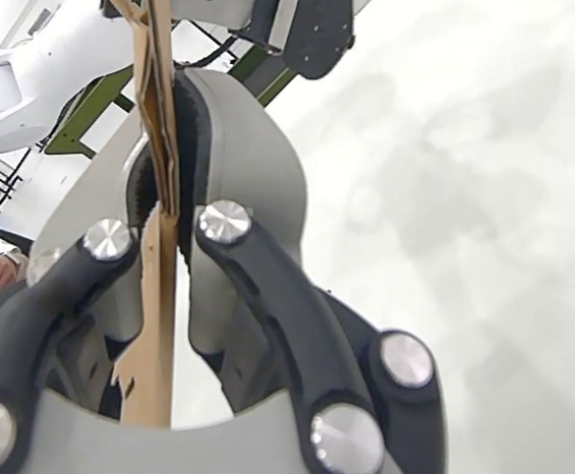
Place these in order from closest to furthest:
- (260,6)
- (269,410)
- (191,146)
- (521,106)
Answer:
1. (269,410)
2. (191,146)
3. (260,6)
4. (521,106)

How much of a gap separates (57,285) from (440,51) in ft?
1.482

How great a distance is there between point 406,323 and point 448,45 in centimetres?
25.2

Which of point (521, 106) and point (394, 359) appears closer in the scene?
point (394, 359)

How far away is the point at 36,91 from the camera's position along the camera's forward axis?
47.5cm

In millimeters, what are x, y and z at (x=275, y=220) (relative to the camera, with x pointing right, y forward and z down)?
(-2, 90, -3)

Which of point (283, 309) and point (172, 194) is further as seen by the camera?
point (172, 194)

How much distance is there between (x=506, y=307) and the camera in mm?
318

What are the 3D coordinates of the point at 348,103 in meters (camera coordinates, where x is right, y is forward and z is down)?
(0.068, 0.529, -0.144)

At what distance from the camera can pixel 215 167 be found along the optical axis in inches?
3.50

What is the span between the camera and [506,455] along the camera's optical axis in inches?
11.29

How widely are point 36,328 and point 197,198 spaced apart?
3.5cm

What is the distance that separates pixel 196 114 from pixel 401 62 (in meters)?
0.439

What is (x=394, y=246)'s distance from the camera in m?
0.403

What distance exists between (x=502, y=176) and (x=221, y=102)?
0.984ft

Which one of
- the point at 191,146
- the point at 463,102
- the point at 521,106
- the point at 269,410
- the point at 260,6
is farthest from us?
the point at 463,102

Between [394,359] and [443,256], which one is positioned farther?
[443,256]

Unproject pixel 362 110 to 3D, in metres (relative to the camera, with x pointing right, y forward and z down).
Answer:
(0.078, 0.505, -0.130)

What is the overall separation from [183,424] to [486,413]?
29.7 centimetres

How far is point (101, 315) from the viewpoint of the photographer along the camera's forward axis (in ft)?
0.261

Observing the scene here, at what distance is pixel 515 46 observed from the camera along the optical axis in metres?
0.385

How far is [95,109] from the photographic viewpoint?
103.2 centimetres

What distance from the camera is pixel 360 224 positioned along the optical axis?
0.442 metres
